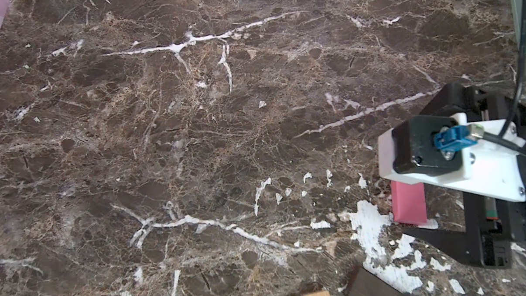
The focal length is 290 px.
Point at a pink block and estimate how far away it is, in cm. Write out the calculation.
Position in the image: (406, 195)
Endpoints: (392, 204), (424, 200)
Span in pixels = sqrt((424 - 392)**2 + (204 - 200)**2) = 32 px
True span ~ 3.3 cm
Depth = focal length * true span / span in pixels = 290 * 3.3 / 32 = 29.9 cm
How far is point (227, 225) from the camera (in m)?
0.315
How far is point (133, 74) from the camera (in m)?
0.388
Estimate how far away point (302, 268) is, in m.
0.298
